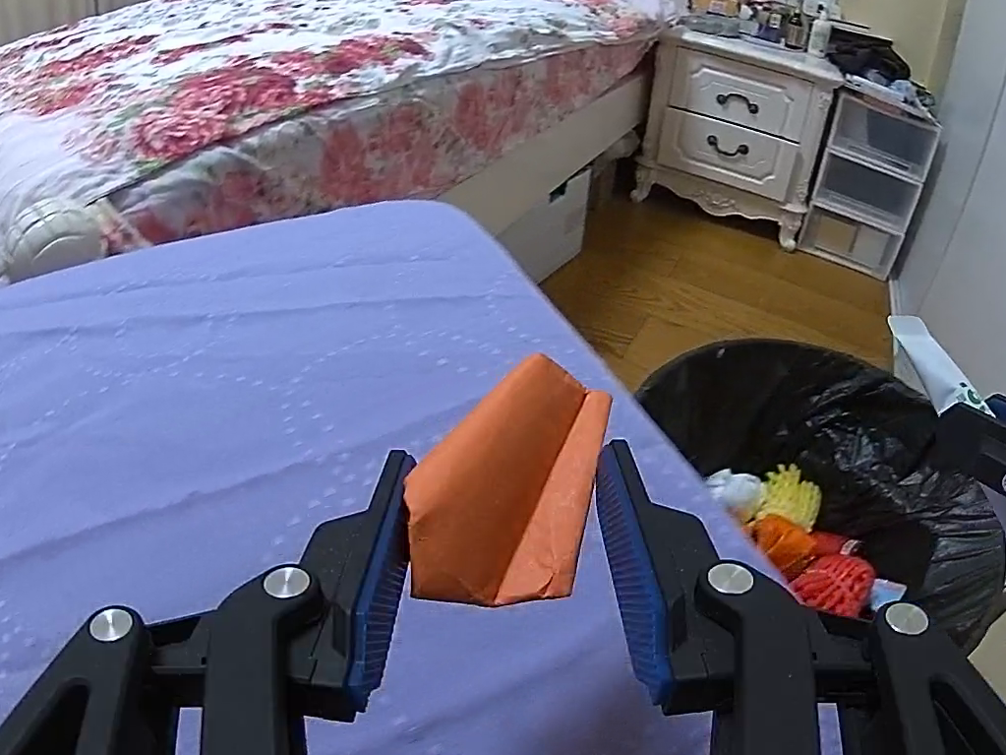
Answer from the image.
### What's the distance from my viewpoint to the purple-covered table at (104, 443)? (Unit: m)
The depth is 0.212 meters.

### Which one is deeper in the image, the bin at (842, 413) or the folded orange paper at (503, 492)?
That's the bin.

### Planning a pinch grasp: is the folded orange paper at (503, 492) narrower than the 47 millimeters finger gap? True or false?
true

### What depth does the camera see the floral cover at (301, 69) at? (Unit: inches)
Close to 26.4 inches.

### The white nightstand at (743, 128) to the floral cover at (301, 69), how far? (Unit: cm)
It comes to 130.0 centimeters.

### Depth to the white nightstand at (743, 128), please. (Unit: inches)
I'd say 61.2 inches.

